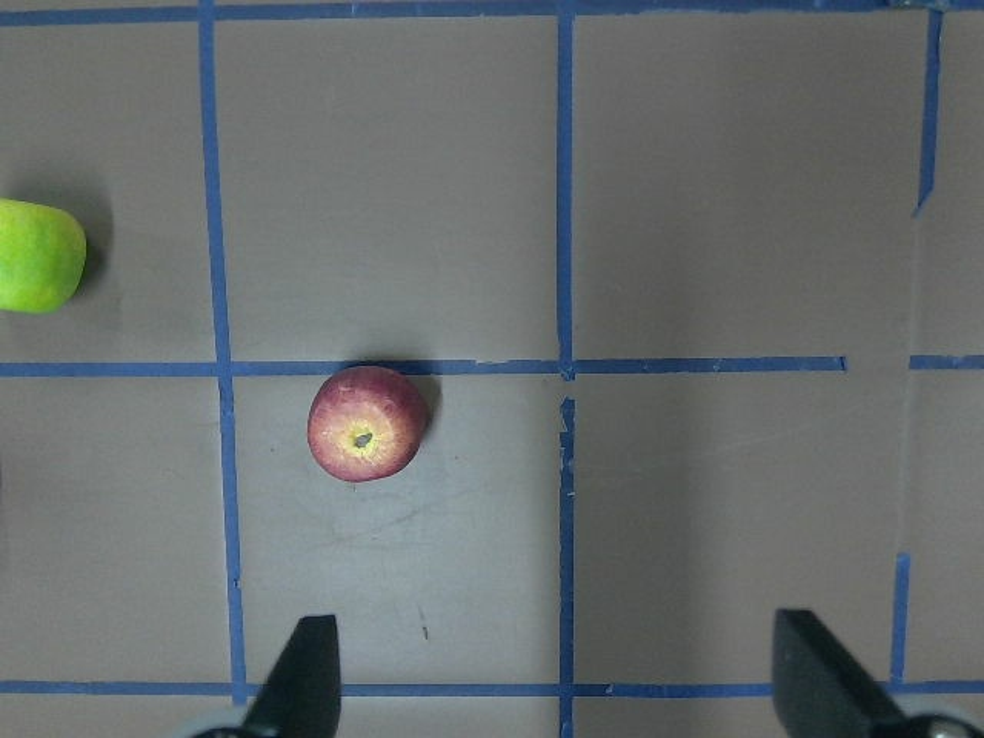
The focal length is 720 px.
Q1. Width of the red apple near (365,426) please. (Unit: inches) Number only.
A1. 3.0

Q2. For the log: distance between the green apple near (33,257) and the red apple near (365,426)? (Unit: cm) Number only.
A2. 22.8

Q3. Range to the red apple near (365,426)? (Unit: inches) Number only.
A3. 17.5

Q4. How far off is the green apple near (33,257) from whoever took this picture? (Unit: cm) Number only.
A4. 44.0

